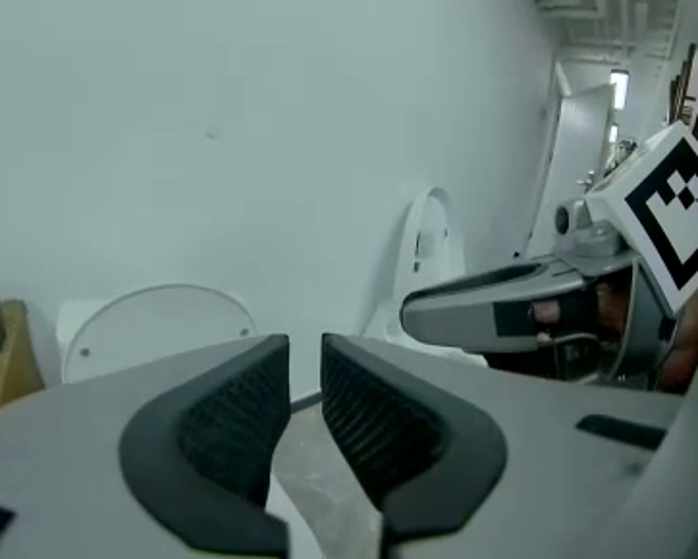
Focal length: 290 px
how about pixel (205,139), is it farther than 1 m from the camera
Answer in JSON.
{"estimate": false}
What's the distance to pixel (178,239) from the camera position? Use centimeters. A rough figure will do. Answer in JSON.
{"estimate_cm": 60}
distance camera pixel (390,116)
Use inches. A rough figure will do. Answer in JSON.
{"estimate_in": 35}
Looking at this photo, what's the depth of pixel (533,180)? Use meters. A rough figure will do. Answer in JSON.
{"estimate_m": 2.36}
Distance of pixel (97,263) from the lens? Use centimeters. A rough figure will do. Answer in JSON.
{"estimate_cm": 50}
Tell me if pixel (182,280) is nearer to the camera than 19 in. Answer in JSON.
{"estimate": false}
